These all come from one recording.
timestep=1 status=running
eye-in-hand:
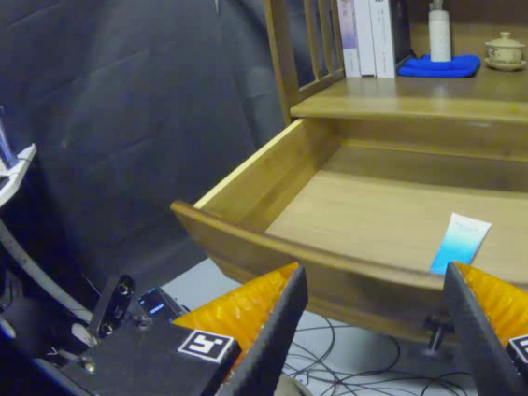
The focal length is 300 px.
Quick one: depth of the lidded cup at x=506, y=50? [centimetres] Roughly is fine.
34 cm
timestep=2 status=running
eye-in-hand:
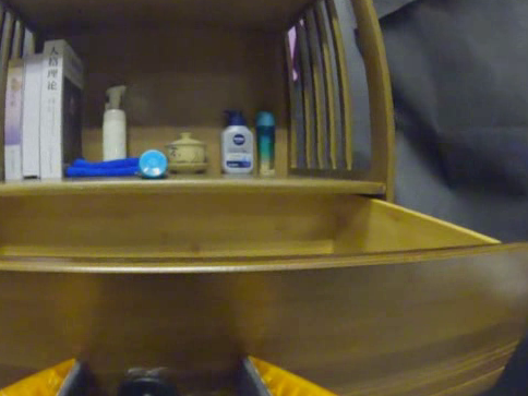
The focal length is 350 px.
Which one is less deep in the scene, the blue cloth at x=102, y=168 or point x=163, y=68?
the blue cloth at x=102, y=168
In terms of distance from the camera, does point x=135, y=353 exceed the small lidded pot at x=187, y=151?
no
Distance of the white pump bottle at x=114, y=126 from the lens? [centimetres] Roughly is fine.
60 cm
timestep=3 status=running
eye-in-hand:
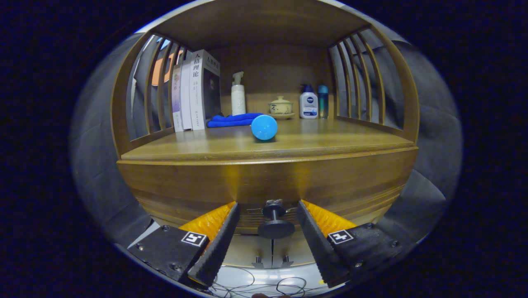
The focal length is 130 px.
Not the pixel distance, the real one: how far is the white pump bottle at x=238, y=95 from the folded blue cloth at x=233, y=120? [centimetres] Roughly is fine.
13 cm
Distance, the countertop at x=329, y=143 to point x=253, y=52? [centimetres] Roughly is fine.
48 cm
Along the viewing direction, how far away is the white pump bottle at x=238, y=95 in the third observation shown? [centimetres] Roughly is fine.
38 cm
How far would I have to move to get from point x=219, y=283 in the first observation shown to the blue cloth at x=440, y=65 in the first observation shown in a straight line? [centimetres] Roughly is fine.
106 cm
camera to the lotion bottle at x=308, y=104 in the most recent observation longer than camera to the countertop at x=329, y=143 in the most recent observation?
yes
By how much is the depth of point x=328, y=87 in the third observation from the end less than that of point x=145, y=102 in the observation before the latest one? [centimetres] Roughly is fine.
17 cm
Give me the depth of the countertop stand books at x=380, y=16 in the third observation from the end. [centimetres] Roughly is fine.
40 cm
